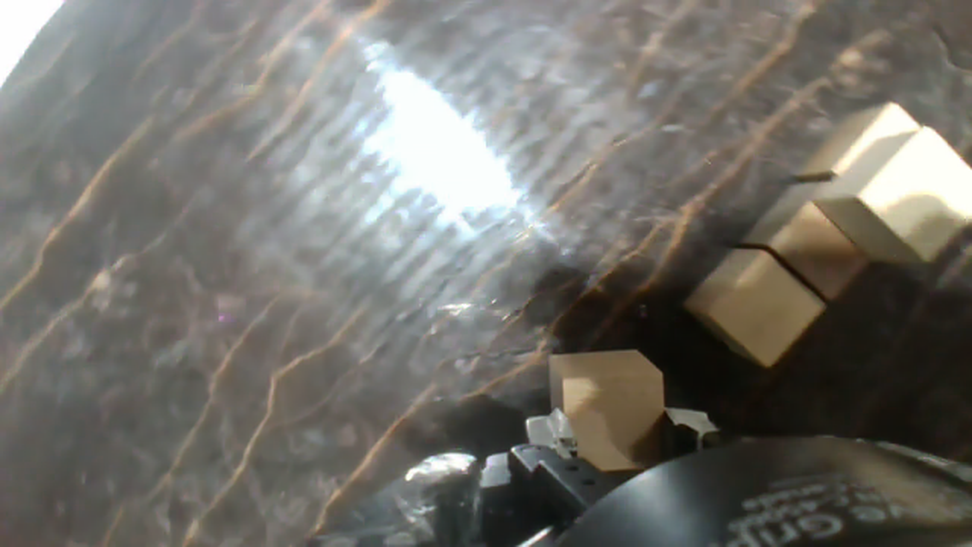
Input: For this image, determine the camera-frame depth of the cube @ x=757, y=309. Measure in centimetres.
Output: 23.9 centimetres.
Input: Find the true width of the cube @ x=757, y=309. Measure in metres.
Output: 0.038 metres.
